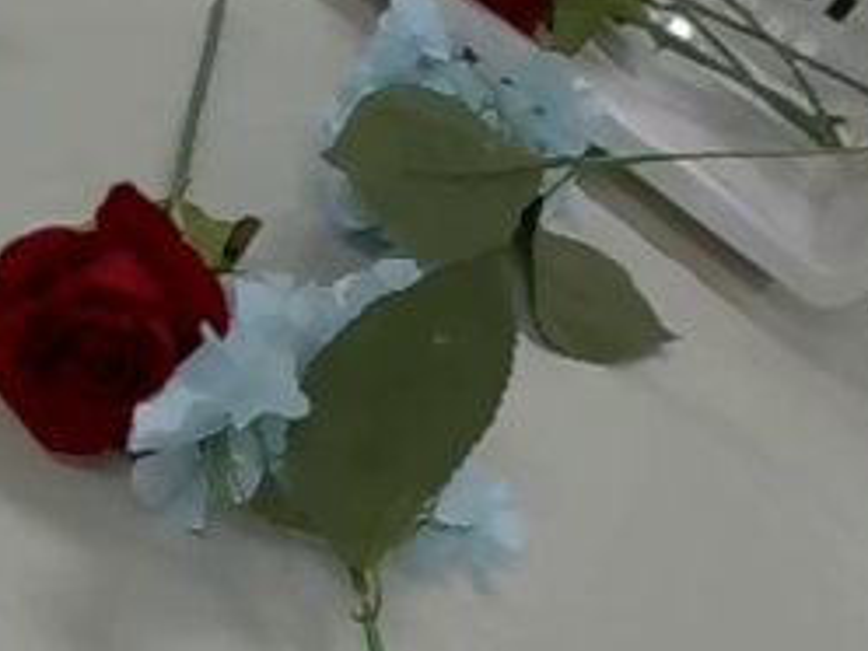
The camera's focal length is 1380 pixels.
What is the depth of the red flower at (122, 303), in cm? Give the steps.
Physical span ≈ 8.0 cm
Edge pixels: (0, 397), (192, 250)
Apparent span = sqrt((192 - 0)^2 + (397 - 250)^2) = 242 px
Distance from the camera = focal length * physical span / apparent span = 1380 * 8.0 / 242 = 45.6 cm
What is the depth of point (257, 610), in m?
0.47
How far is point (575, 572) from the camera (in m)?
0.56
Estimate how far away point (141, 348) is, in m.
0.45
